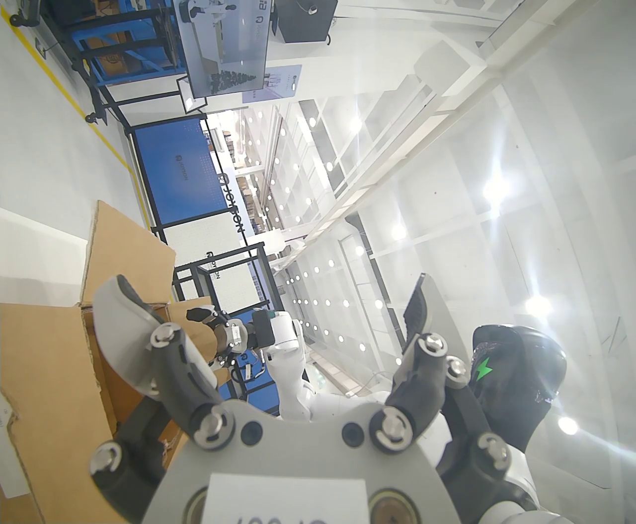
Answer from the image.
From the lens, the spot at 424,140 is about 503 cm away.
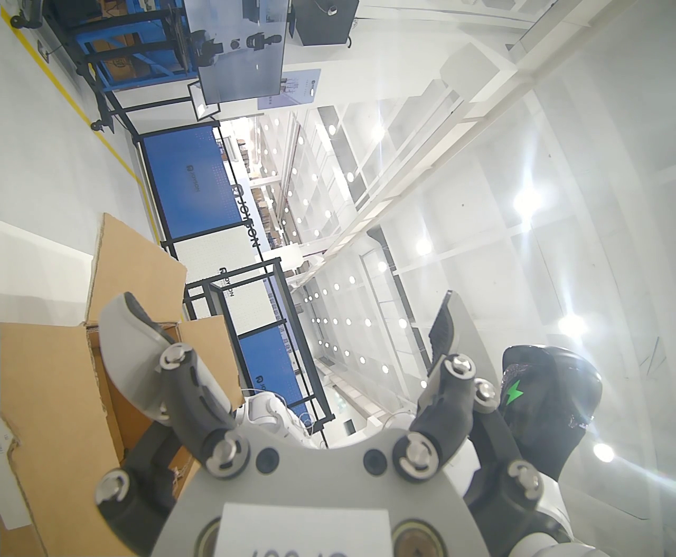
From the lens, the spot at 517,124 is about 414 cm away.
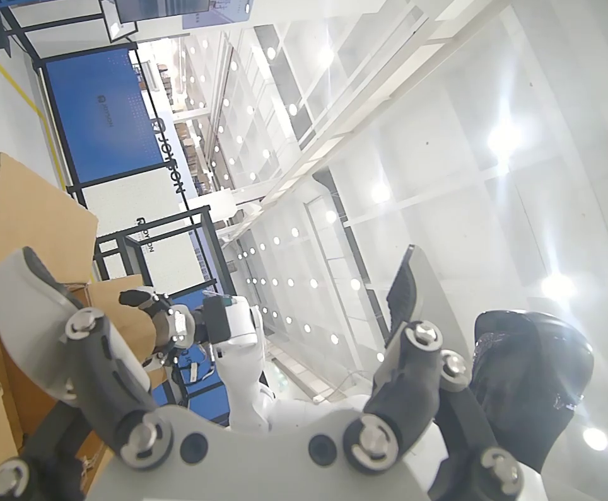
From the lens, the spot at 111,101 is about 291 cm away.
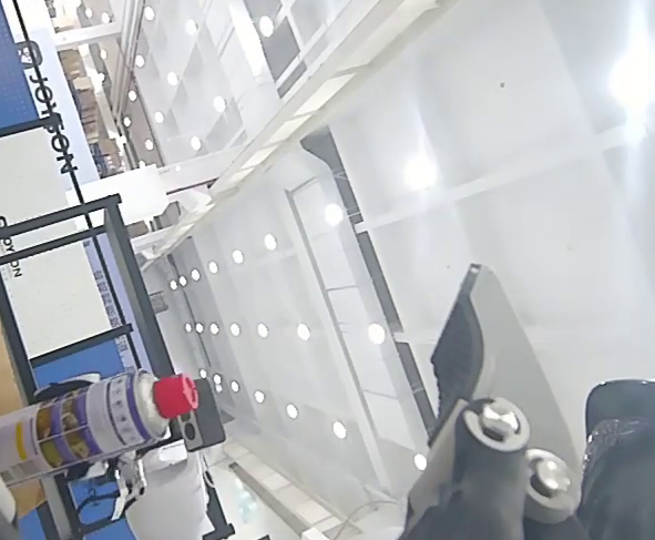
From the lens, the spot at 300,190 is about 666 cm away.
